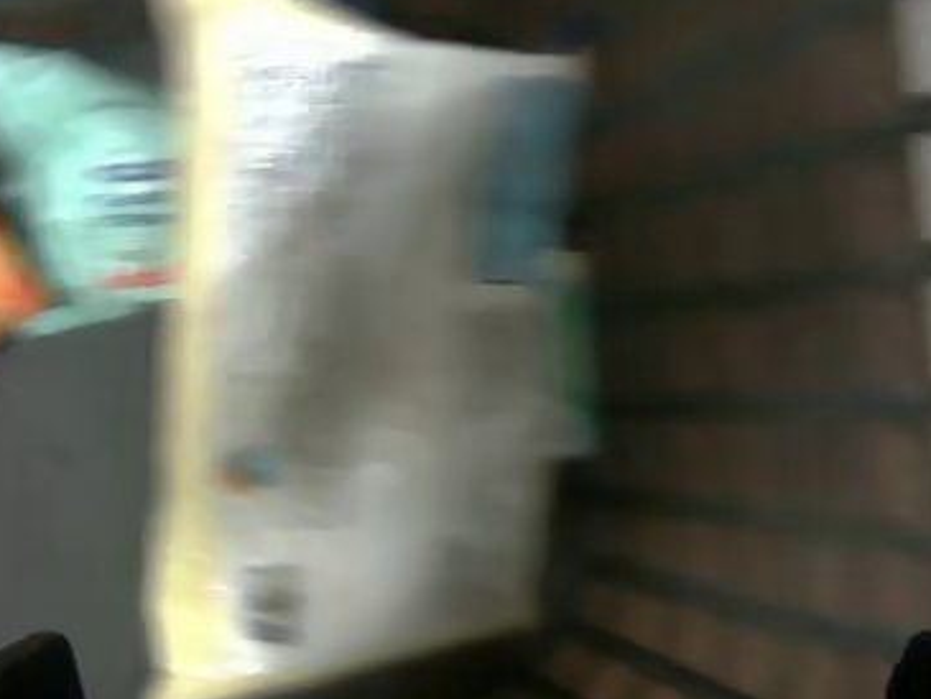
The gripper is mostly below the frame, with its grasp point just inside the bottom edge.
The approach depth from the fingertips to the white-green package at (67, 121) is about 15.5cm.
I need to move sideways to line up with the white-green package at (67, 121), and the move is 10.8cm left.
Judging by the wrist camera, the tool tip reaches alignment with the white-green package at (67, 121) by moving up.
